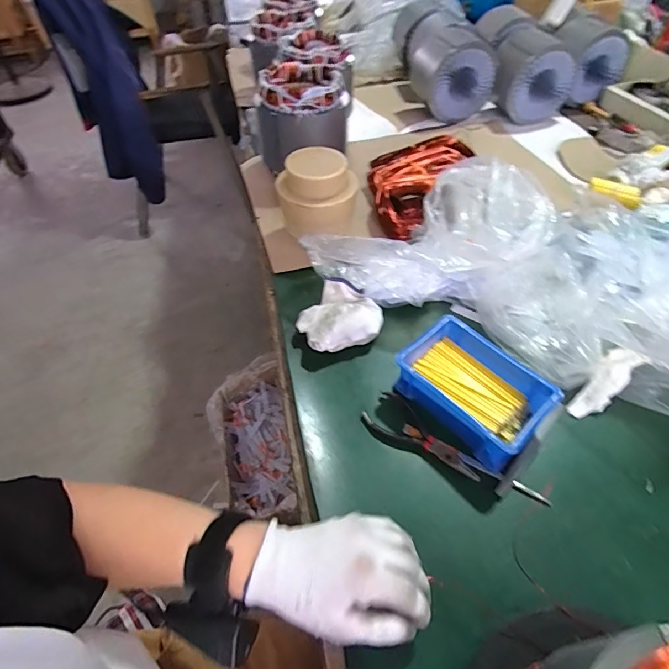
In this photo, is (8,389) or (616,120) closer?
(616,120)

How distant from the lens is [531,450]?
0.433 metres

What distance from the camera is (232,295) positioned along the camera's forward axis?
1773 mm

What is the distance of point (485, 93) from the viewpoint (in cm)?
92.1

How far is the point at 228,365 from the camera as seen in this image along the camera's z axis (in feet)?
4.914

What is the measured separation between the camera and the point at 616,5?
1099mm

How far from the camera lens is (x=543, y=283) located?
21.59 inches

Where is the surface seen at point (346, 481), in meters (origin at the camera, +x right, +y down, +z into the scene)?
(0.012, 0.144, 0.419)

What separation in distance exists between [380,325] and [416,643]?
312 millimetres

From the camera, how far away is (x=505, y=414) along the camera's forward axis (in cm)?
43.4

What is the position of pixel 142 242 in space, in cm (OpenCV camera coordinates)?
(-94.7, -45.7, 206.0)

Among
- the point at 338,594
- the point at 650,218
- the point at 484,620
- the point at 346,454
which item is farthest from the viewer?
the point at 650,218

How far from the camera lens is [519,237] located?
1.582 ft

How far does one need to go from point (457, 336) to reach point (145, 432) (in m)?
1.209

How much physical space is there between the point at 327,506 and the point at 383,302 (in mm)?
262

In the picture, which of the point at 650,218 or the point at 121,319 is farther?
the point at 121,319

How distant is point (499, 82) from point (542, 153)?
0.762 feet

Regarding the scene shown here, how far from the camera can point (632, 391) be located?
0.469 metres

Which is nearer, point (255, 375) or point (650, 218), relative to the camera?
point (650, 218)

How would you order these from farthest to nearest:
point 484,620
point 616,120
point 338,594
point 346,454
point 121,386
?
point 121,386 > point 616,120 > point 346,454 > point 484,620 > point 338,594

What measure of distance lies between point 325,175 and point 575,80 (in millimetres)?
742

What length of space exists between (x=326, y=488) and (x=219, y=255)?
1.718 meters

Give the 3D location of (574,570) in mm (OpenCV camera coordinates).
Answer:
(203, 199, 360)
